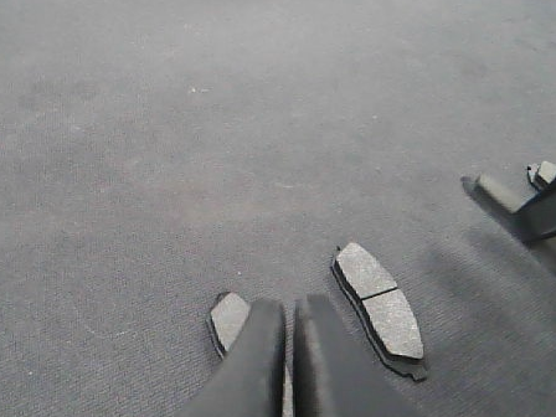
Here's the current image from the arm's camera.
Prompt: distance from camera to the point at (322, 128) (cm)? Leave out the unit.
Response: 57.2

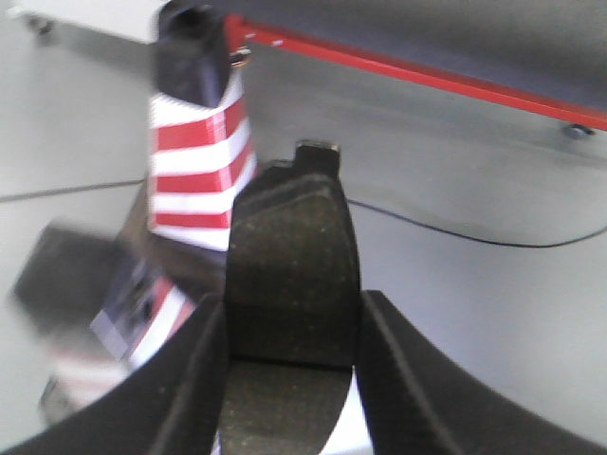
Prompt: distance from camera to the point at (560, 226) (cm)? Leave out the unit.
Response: 129.9

